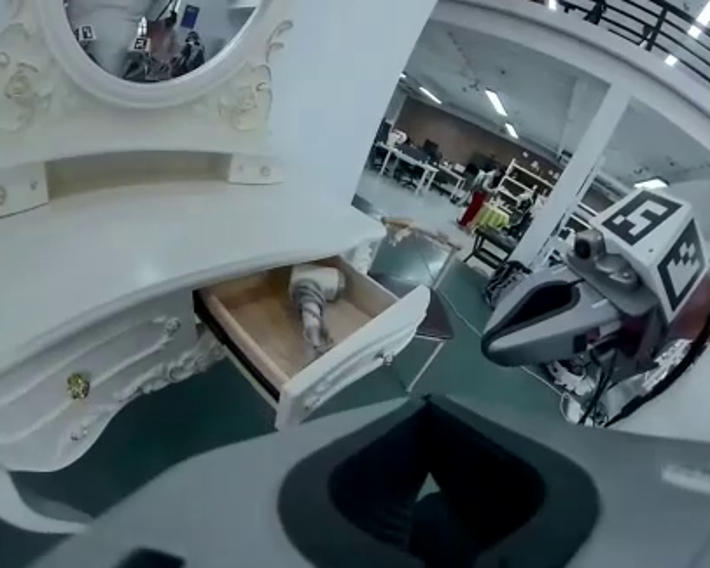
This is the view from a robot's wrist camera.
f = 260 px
At which pixel can you see a white hair dryer, and how far away, in m? (312, 304), 0.5 metres
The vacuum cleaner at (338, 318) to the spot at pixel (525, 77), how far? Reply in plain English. I don't see the vacuum cleaner anywhere in the frame.
